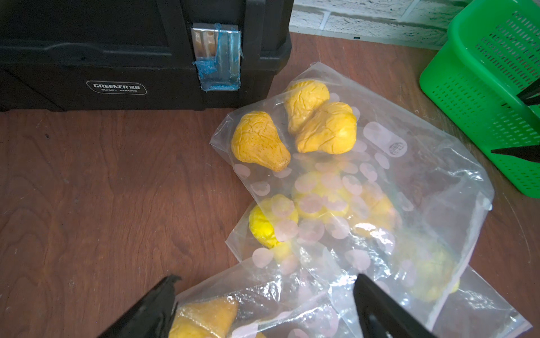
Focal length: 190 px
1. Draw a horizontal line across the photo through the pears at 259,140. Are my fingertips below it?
Yes.
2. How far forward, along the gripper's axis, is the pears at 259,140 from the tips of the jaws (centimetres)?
17.0 centimetres.
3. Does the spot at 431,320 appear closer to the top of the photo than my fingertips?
No.
